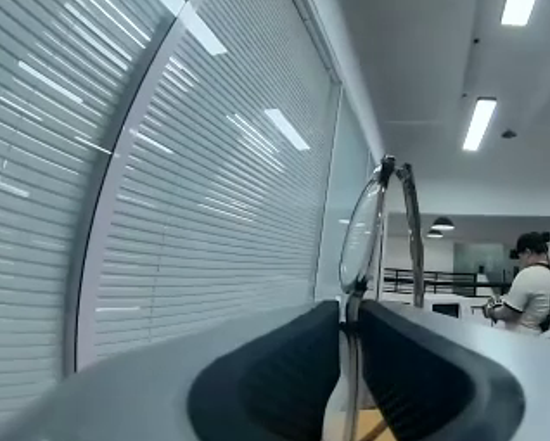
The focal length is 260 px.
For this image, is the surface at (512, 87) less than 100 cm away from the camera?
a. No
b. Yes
a.

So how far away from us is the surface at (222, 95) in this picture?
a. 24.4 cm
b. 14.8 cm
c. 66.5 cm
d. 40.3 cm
c.

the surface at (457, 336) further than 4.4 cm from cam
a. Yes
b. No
a.

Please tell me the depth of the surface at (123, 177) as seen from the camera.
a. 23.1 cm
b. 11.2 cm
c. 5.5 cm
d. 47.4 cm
d.

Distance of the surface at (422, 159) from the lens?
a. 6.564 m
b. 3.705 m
b.

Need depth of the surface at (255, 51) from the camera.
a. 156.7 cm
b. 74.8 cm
b.

